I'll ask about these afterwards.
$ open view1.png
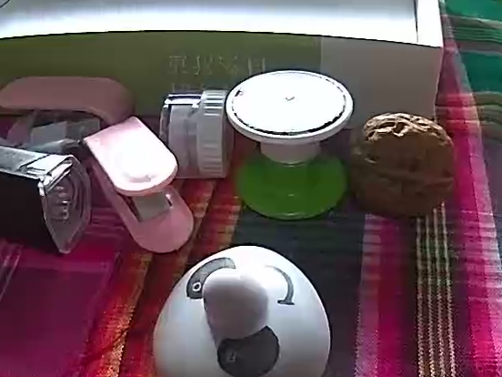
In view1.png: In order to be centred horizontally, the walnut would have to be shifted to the left.
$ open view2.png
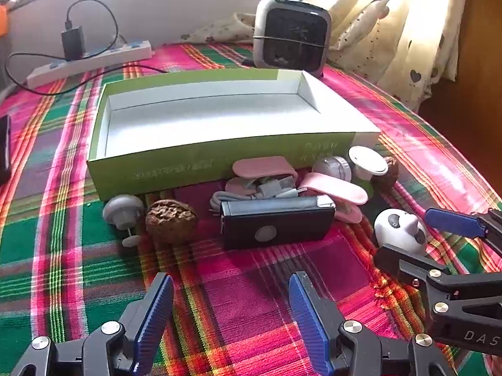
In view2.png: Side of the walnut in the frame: left.
